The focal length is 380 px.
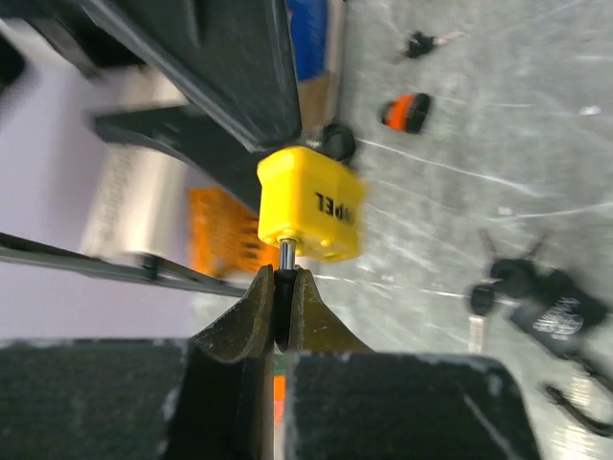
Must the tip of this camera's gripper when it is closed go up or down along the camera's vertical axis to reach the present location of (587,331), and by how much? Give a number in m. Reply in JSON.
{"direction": "down", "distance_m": 0.053}

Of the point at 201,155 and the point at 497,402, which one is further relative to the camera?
the point at 201,155

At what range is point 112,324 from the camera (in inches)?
25.72

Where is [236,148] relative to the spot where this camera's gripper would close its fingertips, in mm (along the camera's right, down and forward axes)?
(-28, -60, 37)

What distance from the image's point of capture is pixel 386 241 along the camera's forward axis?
44.4 cm

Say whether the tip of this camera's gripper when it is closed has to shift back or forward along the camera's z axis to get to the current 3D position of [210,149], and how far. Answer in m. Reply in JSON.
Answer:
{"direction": "forward", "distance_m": 0.037}

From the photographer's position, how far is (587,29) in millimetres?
337

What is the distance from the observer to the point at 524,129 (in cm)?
35.6

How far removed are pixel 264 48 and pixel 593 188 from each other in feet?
1.059

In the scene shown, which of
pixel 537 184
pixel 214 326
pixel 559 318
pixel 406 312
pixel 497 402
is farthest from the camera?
pixel 406 312

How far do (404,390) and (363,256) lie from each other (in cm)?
43.5

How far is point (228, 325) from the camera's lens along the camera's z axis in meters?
0.088

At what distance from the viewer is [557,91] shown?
342mm

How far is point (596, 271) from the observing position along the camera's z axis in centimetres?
29.0

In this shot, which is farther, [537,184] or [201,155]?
[537,184]

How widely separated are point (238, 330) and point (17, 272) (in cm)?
63.7

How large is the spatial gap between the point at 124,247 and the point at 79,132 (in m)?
0.293

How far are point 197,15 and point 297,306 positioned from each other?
0.081 m

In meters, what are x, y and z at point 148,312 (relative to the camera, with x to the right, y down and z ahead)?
(-0.291, 0.150, 0.695)

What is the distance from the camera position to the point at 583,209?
30.5 centimetres

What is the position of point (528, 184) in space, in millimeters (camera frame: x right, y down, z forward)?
(205, -44, 342)

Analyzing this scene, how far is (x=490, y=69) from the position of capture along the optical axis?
0.397m

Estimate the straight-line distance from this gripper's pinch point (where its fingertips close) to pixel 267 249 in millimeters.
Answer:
361

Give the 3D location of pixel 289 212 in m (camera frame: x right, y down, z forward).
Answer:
(-0.005, -0.007, 0.129)

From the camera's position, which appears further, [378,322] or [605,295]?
[378,322]

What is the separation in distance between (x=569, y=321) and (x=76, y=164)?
66.0 cm

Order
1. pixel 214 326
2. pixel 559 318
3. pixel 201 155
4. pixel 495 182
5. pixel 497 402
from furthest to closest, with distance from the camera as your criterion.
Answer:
pixel 495 182 → pixel 559 318 → pixel 201 155 → pixel 214 326 → pixel 497 402
